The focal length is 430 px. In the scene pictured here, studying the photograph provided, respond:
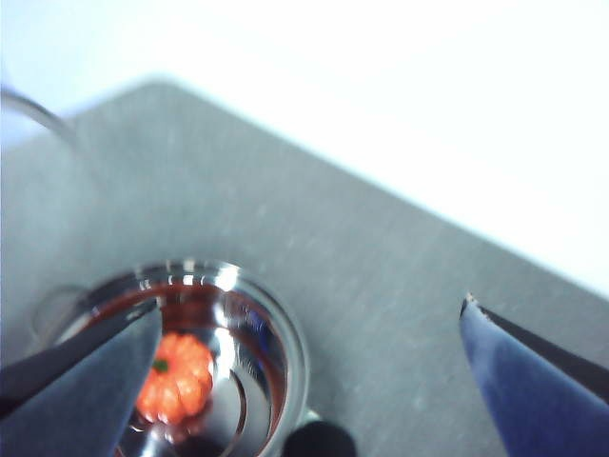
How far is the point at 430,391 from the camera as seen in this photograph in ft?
1.738

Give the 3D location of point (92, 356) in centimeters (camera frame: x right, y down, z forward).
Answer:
(-4.6, 2.7, 9.1)

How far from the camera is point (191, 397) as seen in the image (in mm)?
393

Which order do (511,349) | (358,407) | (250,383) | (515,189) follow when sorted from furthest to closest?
(515,189) → (358,407) → (250,383) → (511,349)

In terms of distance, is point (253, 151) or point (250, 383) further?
point (253, 151)

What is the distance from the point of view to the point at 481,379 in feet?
0.381

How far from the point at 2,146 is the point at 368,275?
2.122ft

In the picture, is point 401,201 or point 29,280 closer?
point 29,280

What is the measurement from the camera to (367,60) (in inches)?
26.82

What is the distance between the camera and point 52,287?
55.7 centimetres

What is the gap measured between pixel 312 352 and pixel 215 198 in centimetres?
31.3

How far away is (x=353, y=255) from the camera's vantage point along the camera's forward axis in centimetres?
66.8

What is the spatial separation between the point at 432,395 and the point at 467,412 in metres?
0.044

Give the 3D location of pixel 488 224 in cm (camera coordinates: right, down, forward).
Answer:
(29.8, -0.5, 72.7)

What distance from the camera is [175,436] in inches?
16.89

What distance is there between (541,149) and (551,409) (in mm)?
608

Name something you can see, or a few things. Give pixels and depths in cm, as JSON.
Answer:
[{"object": "pot", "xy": [284, 333], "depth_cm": 41.0}, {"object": "orange pumpkin", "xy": [174, 376], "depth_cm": 39.1}]

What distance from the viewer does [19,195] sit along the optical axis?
2.150 ft
